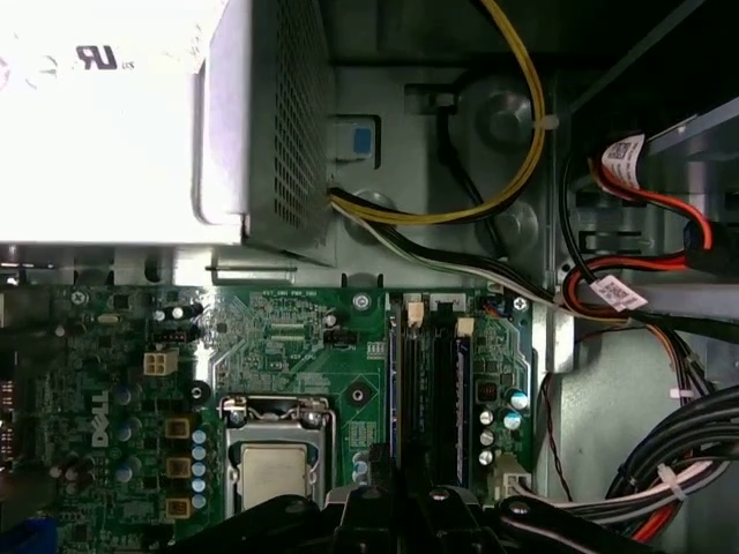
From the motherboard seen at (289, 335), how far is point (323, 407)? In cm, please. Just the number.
3.7

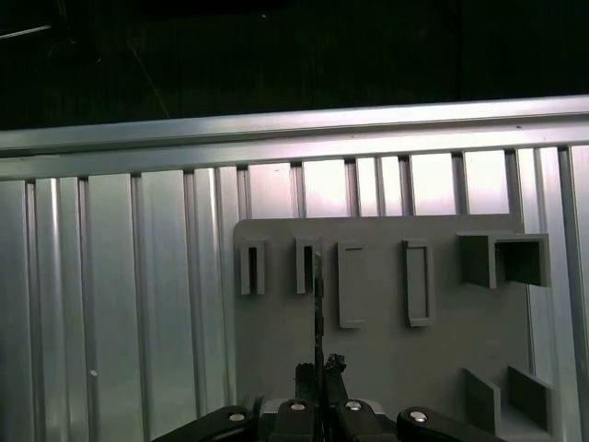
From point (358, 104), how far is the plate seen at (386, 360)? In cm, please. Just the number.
93.4

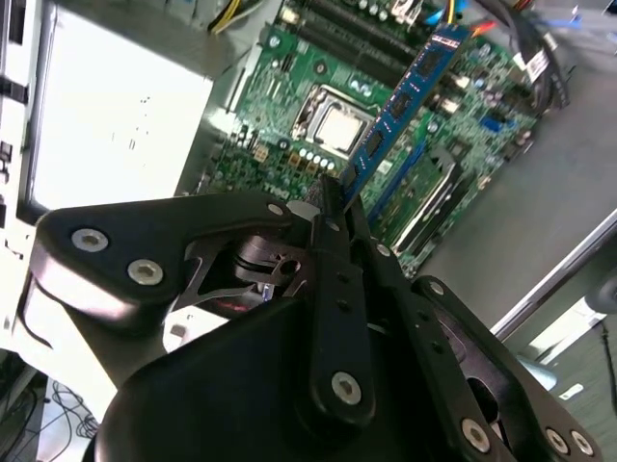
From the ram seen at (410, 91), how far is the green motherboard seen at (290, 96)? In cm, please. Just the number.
20.9

